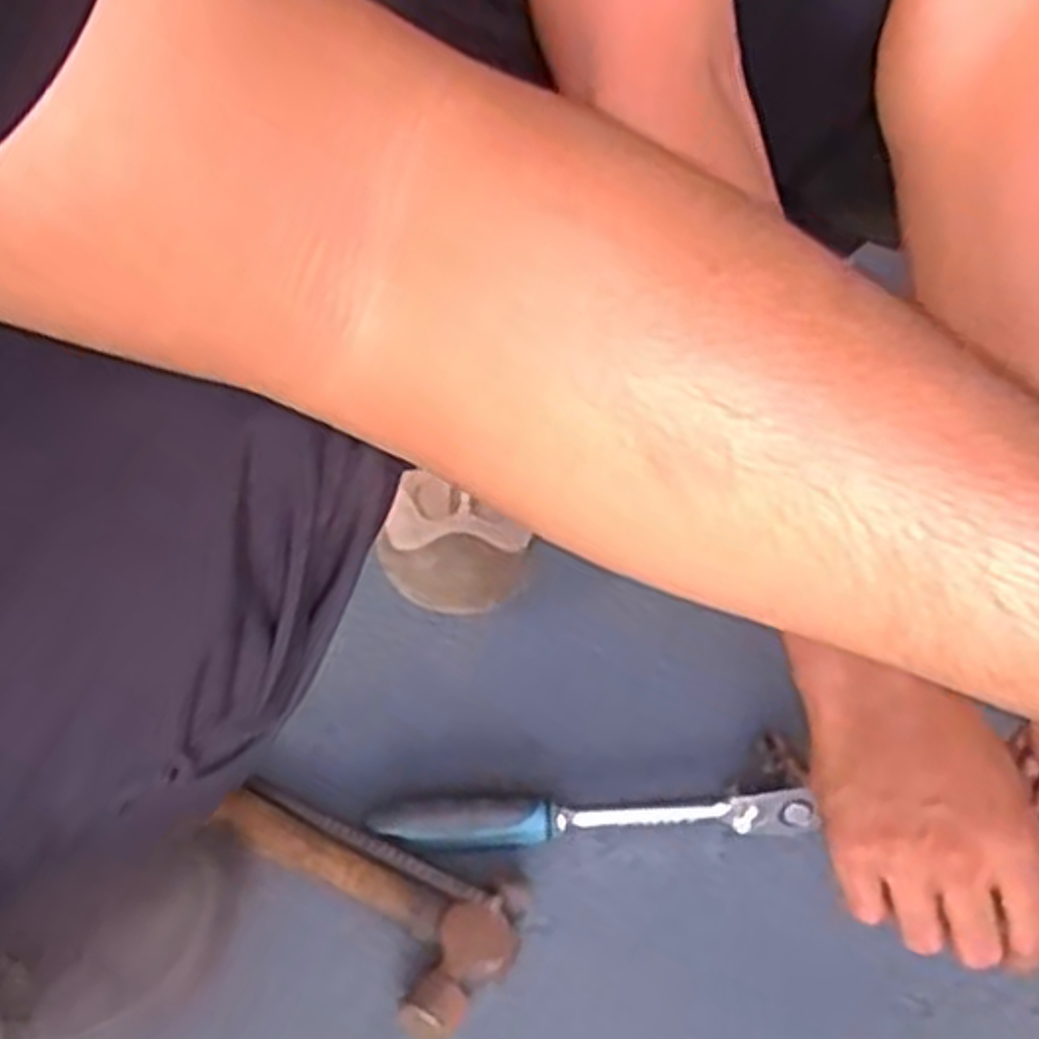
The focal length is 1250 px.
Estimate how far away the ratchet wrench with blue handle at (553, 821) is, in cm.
67.7
